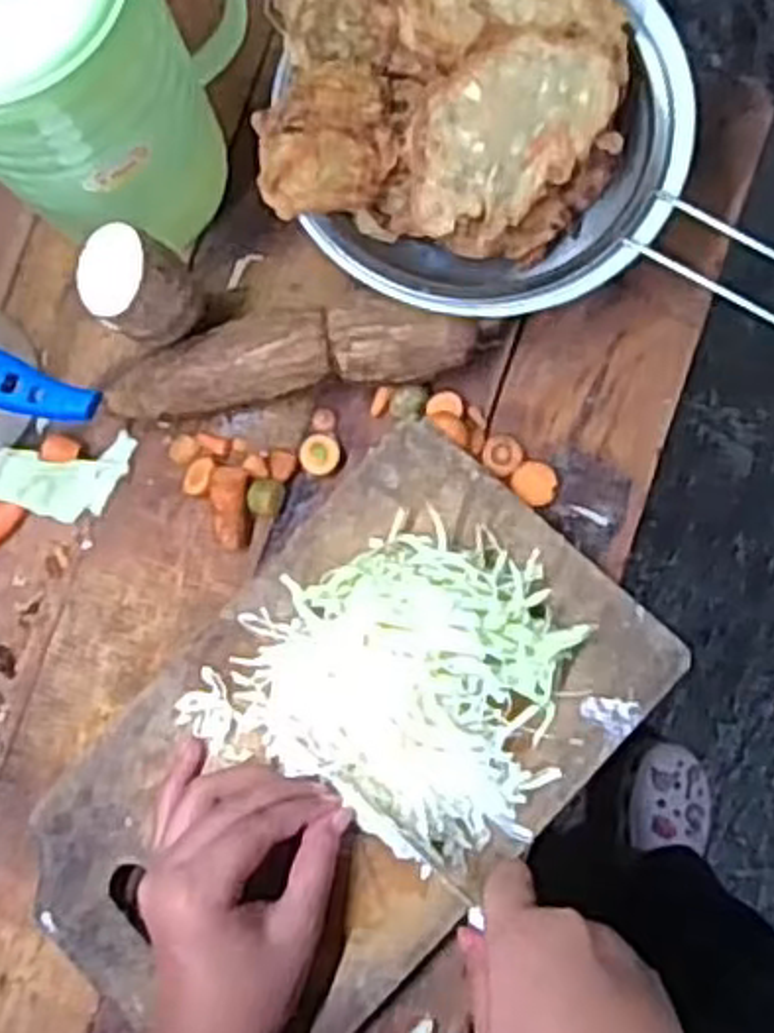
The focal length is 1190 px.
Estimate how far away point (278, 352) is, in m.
0.556
